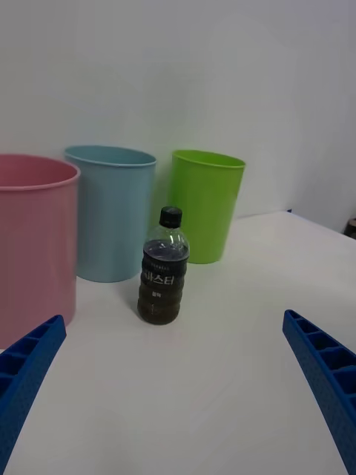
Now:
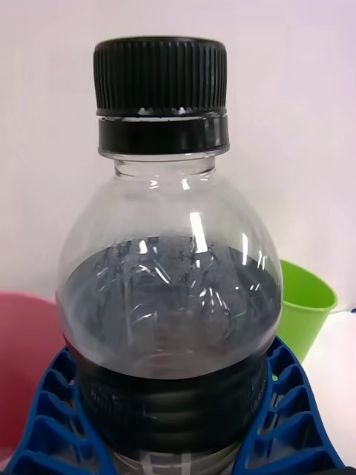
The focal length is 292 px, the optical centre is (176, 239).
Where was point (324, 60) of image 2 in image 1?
out of view
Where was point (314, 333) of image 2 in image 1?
[234, 189]
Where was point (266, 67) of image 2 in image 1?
out of view
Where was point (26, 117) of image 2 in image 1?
out of view
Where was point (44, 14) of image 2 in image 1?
out of view
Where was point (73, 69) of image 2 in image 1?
out of view
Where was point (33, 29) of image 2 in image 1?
out of view
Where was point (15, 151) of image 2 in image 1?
out of view
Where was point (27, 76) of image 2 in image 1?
out of view
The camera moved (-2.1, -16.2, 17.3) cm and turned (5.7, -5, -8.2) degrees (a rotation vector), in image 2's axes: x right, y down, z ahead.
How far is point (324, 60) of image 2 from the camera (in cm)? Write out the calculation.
Match in image 1: out of view, so can't triangulate
Estimated depth ≈ 44.1 cm
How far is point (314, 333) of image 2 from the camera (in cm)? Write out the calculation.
Match in image 1: (234, 189)
Lens distortion: small
Without the rotation = (234, 189) rotated by (-5.7, 5, 8.2) degrees = (265, 228)
Parallax in y = 228 - 333 = -105 px
Pixels from centre = 228 - 239 = -11 px
Depth = (focal length * move down - pixels from centre * move ahead) / parallax = (292 * (-16.2) - (-11) * 17.3) / (-105) = (-4730.4 - (-190.3)) / (-105) = -4540.1 / (-105) = 43.2 cm
